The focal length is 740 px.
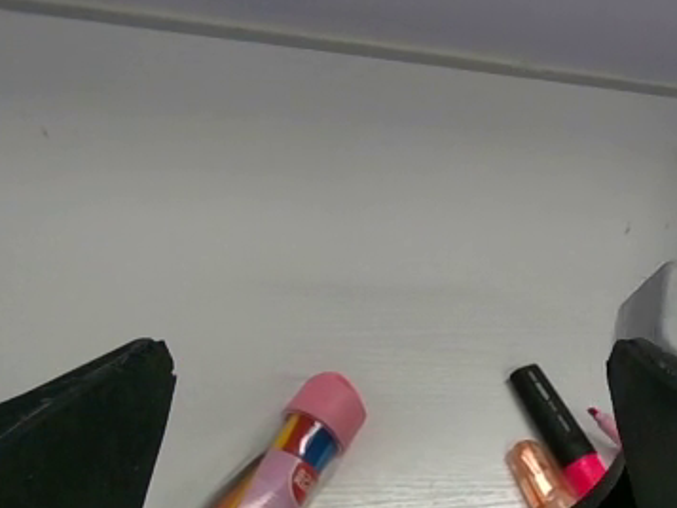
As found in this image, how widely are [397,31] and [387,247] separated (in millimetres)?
271

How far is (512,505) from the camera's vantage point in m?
0.439

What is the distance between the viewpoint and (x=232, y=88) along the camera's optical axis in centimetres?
61.8

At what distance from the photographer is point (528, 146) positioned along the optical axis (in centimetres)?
65.1

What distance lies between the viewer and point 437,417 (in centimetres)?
46.7

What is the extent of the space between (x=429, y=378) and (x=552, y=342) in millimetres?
103

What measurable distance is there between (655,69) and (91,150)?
58.1 cm

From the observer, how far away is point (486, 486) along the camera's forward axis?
1.458 ft

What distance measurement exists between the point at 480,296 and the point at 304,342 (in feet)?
0.452

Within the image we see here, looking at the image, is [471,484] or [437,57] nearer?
[471,484]

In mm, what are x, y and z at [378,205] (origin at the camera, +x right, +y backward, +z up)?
(31, -571, 37)

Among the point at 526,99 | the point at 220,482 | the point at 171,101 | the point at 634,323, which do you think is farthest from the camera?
the point at 526,99

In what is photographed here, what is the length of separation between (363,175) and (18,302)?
260 millimetres

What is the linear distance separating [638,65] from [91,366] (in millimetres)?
770

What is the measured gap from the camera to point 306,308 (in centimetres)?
49.9

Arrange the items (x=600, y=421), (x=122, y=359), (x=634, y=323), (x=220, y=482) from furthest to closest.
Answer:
(x=600, y=421)
(x=220, y=482)
(x=634, y=323)
(x=122, y=359)

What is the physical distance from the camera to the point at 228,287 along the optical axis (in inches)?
19.60

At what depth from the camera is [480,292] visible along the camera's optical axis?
0.537 m

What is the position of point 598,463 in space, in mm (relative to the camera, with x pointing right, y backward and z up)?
(165, -453, -133)

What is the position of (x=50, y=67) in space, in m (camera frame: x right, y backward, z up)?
(-0.217, -0.590, 0.141)

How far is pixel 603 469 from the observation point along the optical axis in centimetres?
45.2

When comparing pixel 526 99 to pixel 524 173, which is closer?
pixel 524 173

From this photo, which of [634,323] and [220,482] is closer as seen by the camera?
[634,323]
